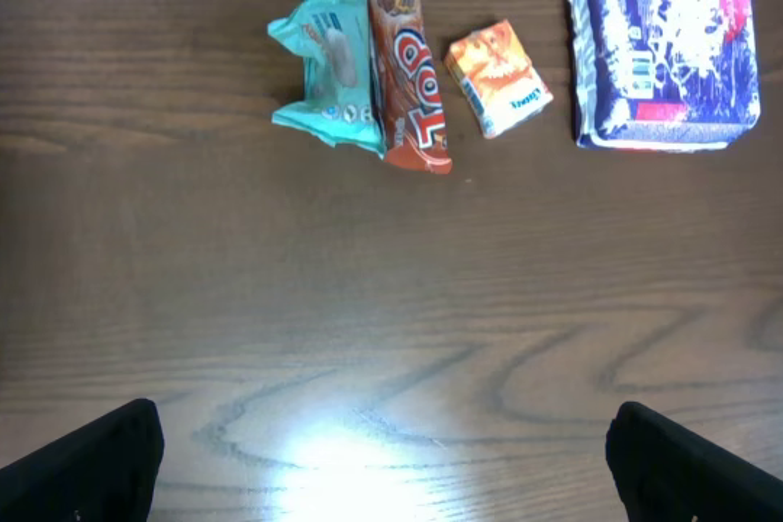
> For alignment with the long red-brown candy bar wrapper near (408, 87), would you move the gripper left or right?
right
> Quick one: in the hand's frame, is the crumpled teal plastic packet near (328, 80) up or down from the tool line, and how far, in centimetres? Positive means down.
-4.2
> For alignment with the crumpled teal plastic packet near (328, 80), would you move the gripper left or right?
left
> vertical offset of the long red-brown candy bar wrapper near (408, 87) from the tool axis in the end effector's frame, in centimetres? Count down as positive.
-3.7
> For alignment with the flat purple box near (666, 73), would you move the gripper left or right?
right
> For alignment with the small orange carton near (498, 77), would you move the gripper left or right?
right
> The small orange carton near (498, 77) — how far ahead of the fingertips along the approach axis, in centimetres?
29.5
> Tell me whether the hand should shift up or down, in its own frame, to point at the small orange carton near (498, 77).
up
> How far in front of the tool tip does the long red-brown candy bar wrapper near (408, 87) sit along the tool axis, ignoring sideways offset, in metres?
0.279
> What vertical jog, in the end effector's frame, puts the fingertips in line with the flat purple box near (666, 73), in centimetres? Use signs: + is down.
-4.7
